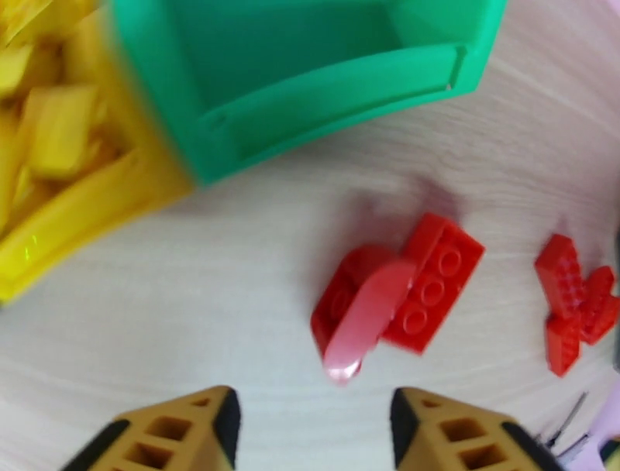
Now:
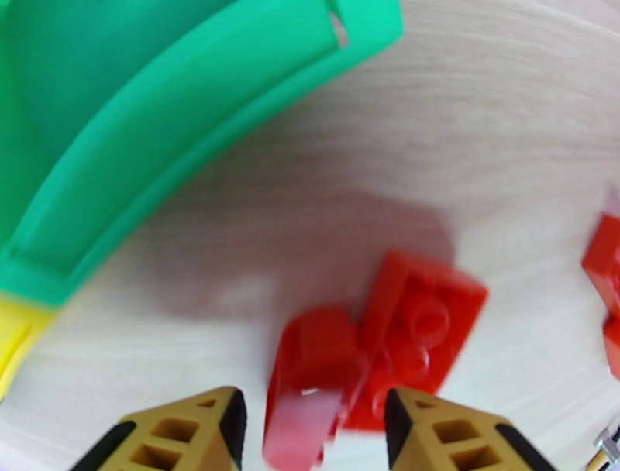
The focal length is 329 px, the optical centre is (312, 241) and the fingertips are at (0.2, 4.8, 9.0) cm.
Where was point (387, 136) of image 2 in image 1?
[436, 143]
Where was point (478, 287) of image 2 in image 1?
[478, 244]
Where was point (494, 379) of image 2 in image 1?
[467, 337]
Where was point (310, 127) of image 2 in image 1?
[396, 124]
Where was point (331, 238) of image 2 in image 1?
[392, 197]
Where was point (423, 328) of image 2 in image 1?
[447, 260]
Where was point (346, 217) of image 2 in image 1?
[404, 185]
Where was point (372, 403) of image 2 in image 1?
[403, 321]
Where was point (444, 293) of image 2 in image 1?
[461, 243]
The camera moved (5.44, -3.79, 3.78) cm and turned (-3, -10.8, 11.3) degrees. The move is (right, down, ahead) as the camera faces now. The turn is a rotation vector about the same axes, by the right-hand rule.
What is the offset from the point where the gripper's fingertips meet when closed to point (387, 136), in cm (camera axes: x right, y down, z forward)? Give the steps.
In image 1: (436, 143)
Lens distortion: too large to triangulate
Depth by eye ≈ 9.7 cm
Right of the camera ≈ 2.3 cm
Down from the camera ≈ -3.3 cm
From the fingertips = (right, down, depth) − fingertips = (2.3, -3.3, 9.7) − (0.2, 4.8, 9.0) = (2.1, -8.1, 0.7) cm
Between the fingers? no
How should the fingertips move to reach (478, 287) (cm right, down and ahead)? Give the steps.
In image 1: (478, 244)
Lens distortion: too large to triangulate
Depth by eye ≈ 9.0 cm
Right of the camera ≈ 5.1 cm
Down from the camera ≈ 1.4 cm
From the fingertips = (right, down, depth) − fingertips = (5.1, 1.4, 9.0) − (0.2, 4.8, 9.0) = (4.9, -3.4, 0.0) cm
Between the fingers? no
